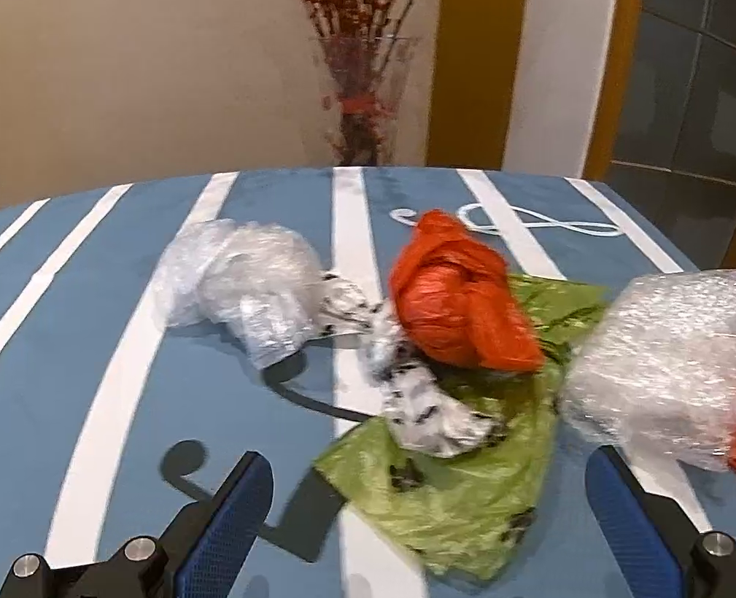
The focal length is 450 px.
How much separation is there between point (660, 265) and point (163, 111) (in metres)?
0.887

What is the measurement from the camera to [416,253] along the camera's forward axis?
209mm

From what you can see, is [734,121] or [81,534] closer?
[81,534]

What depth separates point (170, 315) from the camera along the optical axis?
0.811 ft

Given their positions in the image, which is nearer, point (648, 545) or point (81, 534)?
point (648, 545)

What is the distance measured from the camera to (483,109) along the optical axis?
0.809m

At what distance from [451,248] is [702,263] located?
1.796m

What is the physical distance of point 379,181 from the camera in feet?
1.432

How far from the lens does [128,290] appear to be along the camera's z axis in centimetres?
28.3

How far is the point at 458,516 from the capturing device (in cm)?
14.8

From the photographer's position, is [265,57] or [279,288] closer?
[279,288]

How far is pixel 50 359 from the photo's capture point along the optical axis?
22.6cm

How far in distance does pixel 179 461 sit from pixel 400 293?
0.125 metres

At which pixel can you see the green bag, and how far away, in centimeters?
(462, 488), 15.6 centimeters

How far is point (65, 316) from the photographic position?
262 millimetres

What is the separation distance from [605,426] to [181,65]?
0.902 metres

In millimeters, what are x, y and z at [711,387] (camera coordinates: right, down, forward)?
(153, 38, 156)

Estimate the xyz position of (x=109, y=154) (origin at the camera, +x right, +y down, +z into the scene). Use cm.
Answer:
(-56.7, -31.5, 82.1)
